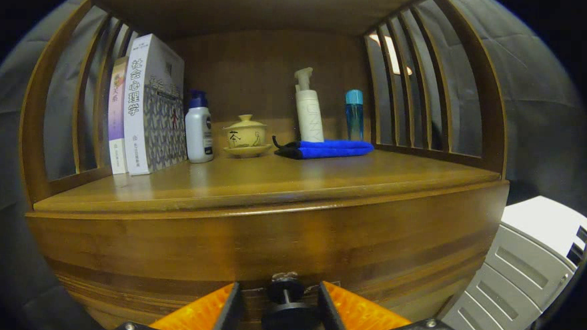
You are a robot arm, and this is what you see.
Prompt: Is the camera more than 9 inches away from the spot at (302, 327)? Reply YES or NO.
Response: NO.

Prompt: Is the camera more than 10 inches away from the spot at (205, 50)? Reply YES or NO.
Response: YES.

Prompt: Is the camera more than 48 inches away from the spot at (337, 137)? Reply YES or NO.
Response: NO.

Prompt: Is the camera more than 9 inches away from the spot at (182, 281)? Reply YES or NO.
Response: NO.

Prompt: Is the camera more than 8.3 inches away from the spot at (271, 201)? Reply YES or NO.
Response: NO.

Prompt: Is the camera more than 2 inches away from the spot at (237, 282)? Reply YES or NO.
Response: YES.

